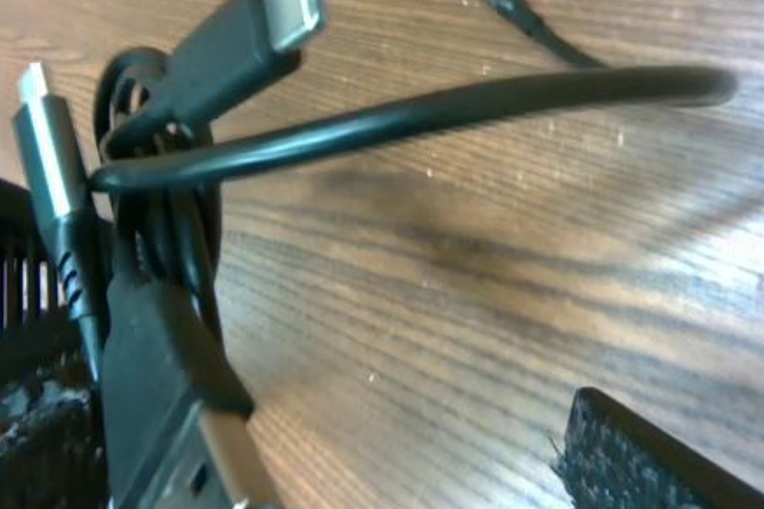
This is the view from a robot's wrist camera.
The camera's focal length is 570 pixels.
The black-and-silver plug near (x=65, y=210) lies ahead of the gripper tips, along the gripper axis, by 3.5 cm.
In the wrist view, the vertical jog that puts the tool tip in line with the black-and-silver plug near (x=65, y=210) is 2.1 cm up.
Measured against the claw, the black-and-silver plug near (x=65, y=210) lies left.
